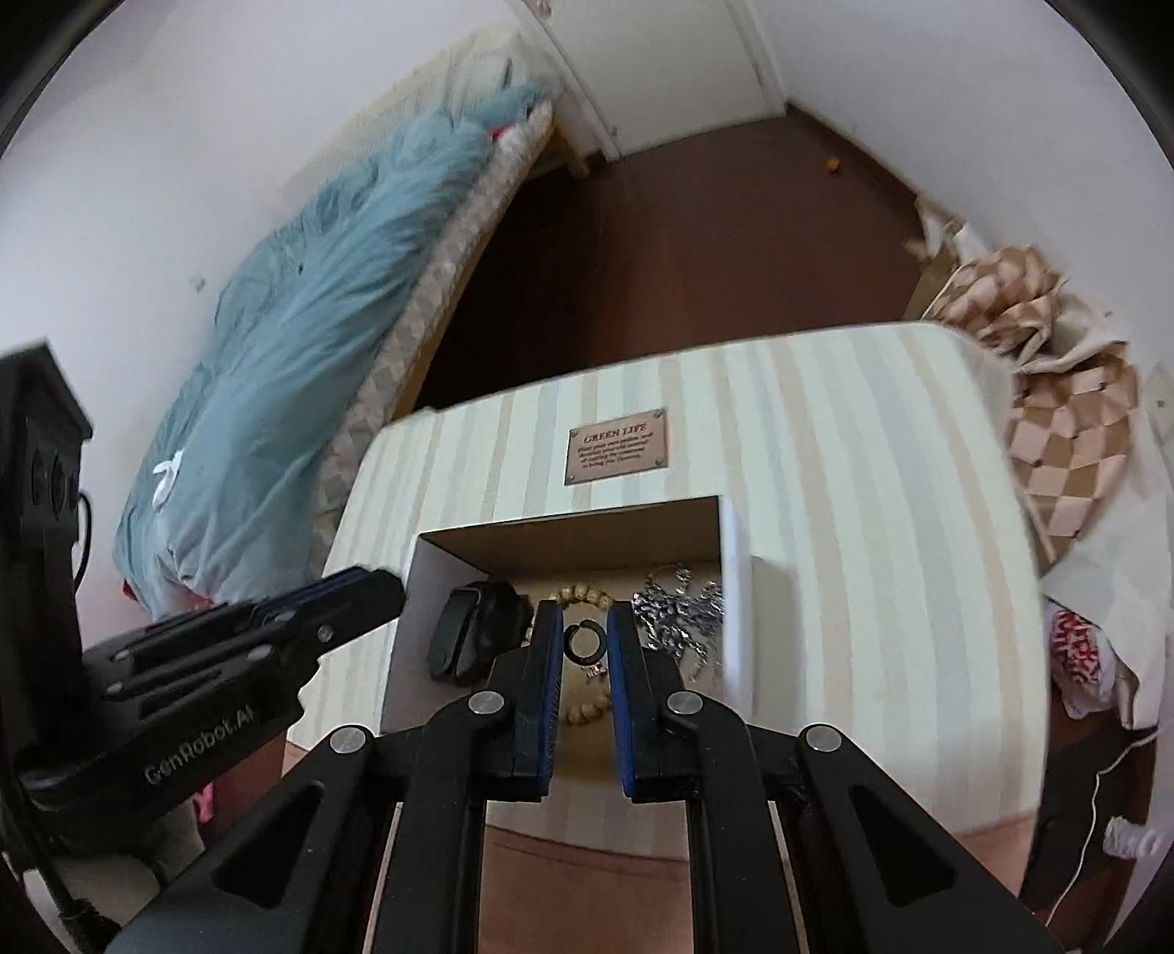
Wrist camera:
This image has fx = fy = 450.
Q1. Along its longest axis, how long is the brown plaque?
[A] 10.2 centimetres [B] 20.5 centimetres [C] 7.2 centimetres [D] 14.5 centimetres
A1. C

Q2. Distance between the box @ x=605, y=548 and the brown plaque @ x=625, y=445 please
[A] 4.5 centimetres [B] 9.4 centimetres
A2. B

